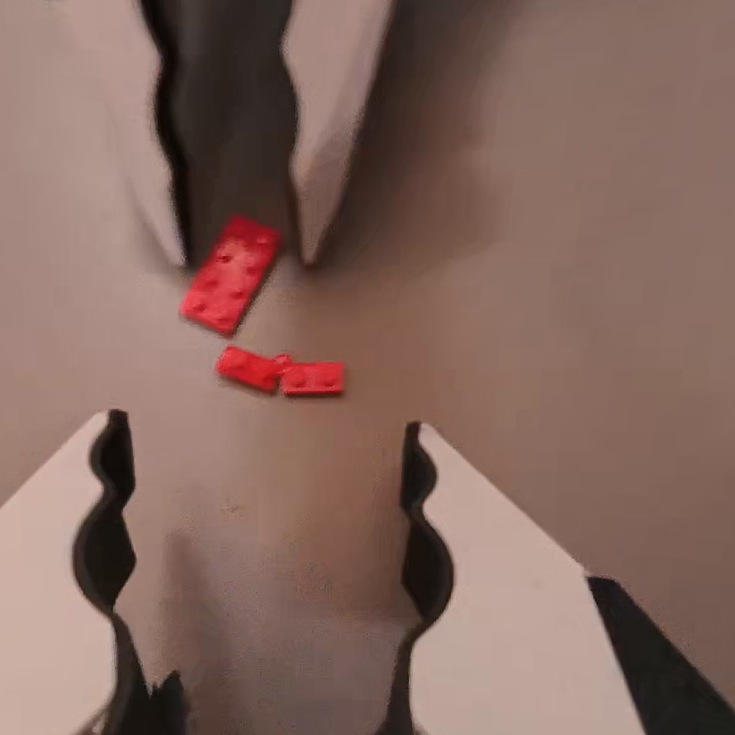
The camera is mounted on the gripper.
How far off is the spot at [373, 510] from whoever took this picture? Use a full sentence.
The spot at [373, 510] has a depth from the camera of 17 centimetres.
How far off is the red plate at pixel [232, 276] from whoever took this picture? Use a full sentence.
The red plate at pixel [232, 276] has a depth from the camera of 19 centimetres.
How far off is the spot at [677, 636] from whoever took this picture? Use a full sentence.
The spot at [677, 636] has a depth from the camera of 16 centimetres.
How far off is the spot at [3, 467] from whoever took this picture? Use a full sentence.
The spot at [3, 467] has a depth from the camera of 17 centimetres.
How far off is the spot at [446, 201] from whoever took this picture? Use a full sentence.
The spot at [446, 201] has a depth from the camera of 20 centimetres.
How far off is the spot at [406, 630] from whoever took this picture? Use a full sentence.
The spot at [406, 630] has a depth from the camera of 16 centimetres.
